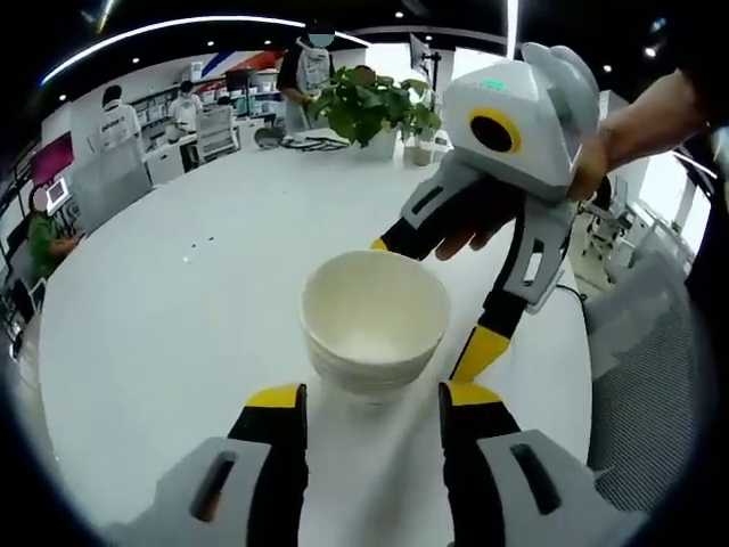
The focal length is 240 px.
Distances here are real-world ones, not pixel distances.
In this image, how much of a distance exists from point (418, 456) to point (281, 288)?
23.0 centimetres

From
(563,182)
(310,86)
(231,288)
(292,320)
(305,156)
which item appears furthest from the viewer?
(310,86)

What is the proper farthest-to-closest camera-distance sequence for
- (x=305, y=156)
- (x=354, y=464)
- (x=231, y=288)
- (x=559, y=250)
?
(x=305, y=156), (x=231, y=288), (x=354, y=464), (x=559, y=250)

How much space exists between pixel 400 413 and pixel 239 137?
3210 mm

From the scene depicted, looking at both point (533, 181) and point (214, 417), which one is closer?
point (533, 181)

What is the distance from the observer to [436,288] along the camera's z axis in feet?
0.39

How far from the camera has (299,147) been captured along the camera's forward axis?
794mm

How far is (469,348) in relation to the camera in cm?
12.2

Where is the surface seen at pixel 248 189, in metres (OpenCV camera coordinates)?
(-0.291, -0.202, 0.500)

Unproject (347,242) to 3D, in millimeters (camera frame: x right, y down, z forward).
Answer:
(-33, -47, 353)

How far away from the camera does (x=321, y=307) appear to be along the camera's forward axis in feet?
0.37

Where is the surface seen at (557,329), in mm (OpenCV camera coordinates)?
(250, 74, 245)

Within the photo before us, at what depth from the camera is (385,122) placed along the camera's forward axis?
61.7 centimetres

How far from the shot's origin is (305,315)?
0.343ft

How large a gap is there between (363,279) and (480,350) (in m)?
0.07

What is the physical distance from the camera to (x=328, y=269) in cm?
12.4

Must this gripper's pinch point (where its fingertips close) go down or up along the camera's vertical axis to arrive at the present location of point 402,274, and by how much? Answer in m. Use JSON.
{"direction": "up", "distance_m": 0.051}

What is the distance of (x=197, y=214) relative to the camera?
0.41 meters

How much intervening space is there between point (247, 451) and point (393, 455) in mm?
145

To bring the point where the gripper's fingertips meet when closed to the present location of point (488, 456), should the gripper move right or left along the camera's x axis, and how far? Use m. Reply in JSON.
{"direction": "right", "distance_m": 0.036}

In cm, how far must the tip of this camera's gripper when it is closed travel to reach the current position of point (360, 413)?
8.3

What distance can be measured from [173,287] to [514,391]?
1.439ft

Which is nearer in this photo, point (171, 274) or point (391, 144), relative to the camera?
point (171, 274)

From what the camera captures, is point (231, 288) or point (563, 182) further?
point (231, 288)

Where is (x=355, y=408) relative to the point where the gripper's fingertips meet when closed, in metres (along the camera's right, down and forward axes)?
(-0.010, 0.061, 0.055)

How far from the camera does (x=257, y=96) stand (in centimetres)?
358.5

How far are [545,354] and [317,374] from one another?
25.4 cm
